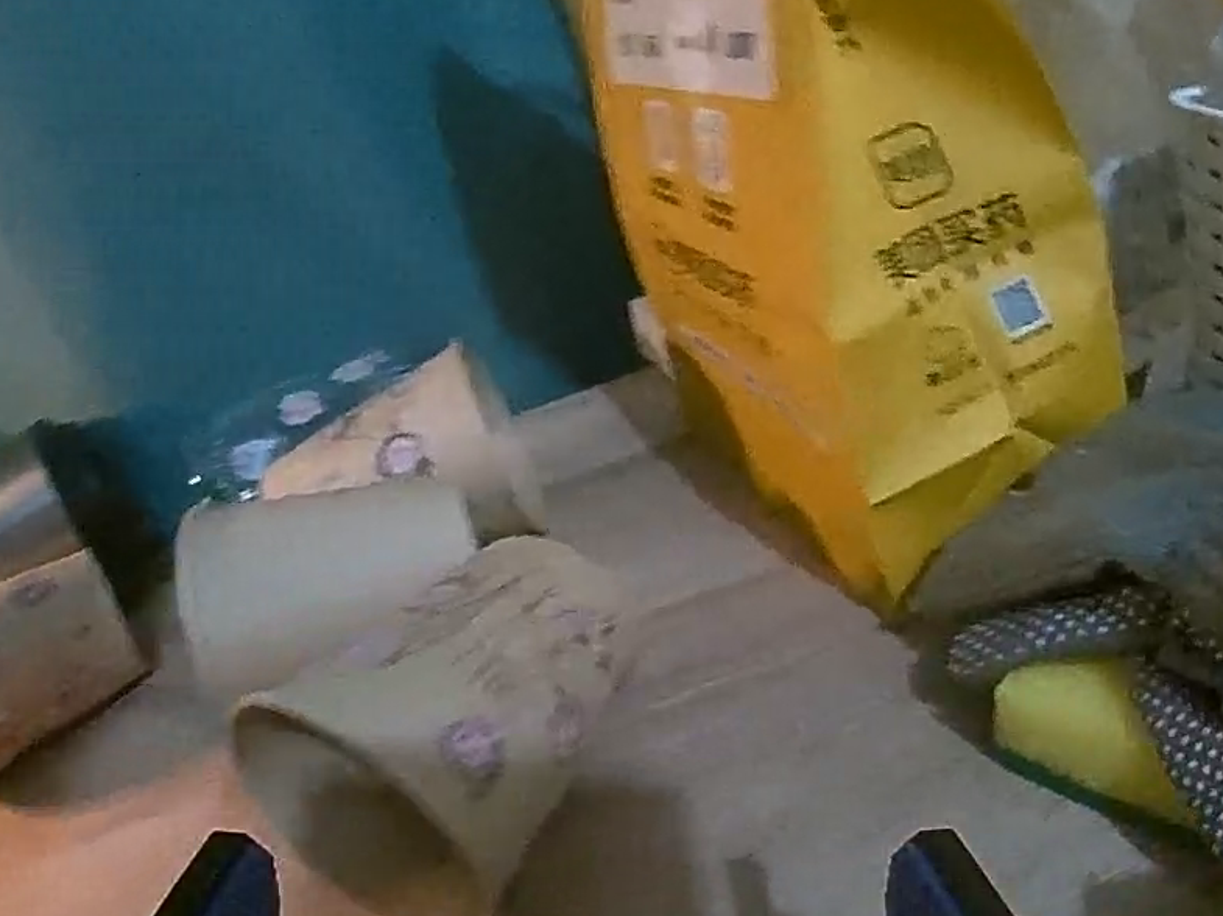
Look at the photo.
Suppose a robot drags the cup a little to the right. Relative to the image, is that toward the centre or away from the centre?
Answer: Toward the centre
If you had to point to where the yellow plastic bag @ (859, 212) is, would you point left or right of centre?
Answer: Right
